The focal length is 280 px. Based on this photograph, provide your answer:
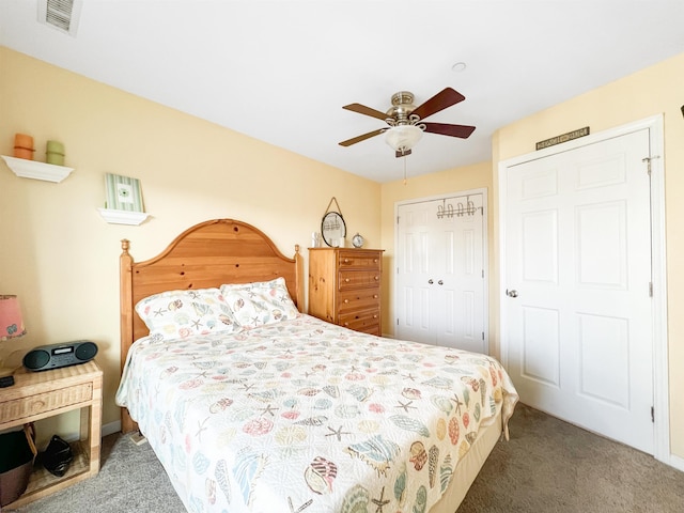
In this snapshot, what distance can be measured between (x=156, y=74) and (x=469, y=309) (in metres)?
3.83

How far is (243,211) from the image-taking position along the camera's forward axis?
274cm

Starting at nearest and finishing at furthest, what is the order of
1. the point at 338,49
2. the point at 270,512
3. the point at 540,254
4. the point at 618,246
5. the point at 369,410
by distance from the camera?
the point at 270,512, the point at 369,410, the point at 338,49, the point at 618,246, the point at 540,254

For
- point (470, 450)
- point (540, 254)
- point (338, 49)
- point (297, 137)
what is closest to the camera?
point (470, 450)

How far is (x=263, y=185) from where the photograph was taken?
114 inches

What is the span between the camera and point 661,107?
175 centimetres

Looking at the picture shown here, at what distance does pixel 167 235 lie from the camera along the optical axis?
226 cm

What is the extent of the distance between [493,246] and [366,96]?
7.77ft

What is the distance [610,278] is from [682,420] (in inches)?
34.7

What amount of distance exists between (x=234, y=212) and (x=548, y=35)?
2561 mm

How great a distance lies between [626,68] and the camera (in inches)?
70.8

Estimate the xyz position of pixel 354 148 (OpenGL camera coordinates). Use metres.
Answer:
(0.13, 1.19, -3.06)

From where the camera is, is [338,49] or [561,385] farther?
[561,385]

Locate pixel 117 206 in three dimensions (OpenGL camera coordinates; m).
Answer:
(-1.59, 0.35, -1.98)

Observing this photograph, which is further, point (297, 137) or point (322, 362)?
point (297, 137)

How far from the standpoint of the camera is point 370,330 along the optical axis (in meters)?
3.40

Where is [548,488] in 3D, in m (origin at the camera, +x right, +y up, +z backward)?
(1.13, -1.27, -1.53)

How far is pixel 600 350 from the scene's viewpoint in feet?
6.63

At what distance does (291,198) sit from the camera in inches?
124

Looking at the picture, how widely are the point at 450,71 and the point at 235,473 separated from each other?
229cm

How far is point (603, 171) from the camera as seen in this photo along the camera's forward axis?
1.99 metres

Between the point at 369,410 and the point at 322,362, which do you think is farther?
the point at 322,362

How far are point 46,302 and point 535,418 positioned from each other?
357 cm
